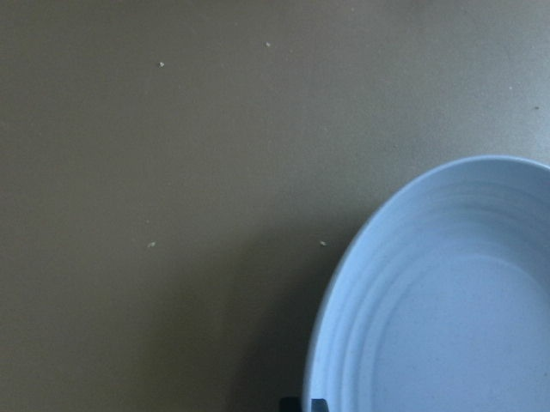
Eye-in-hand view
Pixel <362, 73> is at a depth of 9 inches.
By my estimate, pixel <356, 16> is 9 inches from the camera.
The picture puts pixel <453, 131> at a depth of 9 inches.
